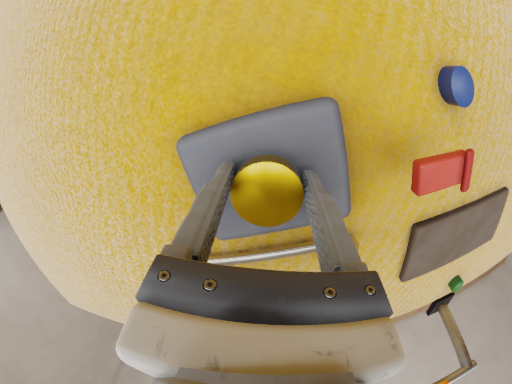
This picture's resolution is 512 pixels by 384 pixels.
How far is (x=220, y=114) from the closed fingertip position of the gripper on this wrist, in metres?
0.07

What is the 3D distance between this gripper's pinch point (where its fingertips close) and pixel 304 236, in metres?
0.10

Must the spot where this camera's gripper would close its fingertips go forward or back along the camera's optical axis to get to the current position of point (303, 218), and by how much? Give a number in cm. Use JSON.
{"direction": "forward", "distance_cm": 2.2}

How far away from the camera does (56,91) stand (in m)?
0.16

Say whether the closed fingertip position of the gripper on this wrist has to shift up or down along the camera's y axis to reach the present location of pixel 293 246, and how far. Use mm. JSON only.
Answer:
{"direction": "down", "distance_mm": 77}

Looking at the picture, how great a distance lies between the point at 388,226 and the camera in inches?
8.40

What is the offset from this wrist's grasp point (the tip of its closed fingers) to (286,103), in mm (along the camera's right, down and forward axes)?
(17, -64, -3)

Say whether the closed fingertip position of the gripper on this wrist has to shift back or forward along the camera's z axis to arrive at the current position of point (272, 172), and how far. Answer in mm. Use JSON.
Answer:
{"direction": "back", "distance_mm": 27}

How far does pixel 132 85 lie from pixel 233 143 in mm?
132

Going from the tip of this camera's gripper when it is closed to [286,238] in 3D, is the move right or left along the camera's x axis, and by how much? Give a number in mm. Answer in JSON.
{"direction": "right", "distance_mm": 26}

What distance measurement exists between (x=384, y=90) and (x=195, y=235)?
0.20 metres

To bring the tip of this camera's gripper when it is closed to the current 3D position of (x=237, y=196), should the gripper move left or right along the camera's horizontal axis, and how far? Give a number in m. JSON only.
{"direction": "left", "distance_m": 0.024}

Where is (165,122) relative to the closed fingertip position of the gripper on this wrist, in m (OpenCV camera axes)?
(-0.101, -0.056, 0.013)

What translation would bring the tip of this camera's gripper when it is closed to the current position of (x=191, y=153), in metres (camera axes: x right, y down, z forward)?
(-0.067, -0.020, 0.001)

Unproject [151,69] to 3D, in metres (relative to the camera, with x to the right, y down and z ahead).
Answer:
(-0.104, -0.122, 0.155)

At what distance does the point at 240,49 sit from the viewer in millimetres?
145

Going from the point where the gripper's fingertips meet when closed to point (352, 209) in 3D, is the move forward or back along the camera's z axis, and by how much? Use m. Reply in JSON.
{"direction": "forward", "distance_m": 0.040}

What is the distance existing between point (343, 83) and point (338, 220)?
126 millimetres

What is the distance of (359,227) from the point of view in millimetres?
217

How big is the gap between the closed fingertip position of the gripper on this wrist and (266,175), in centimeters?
2.7
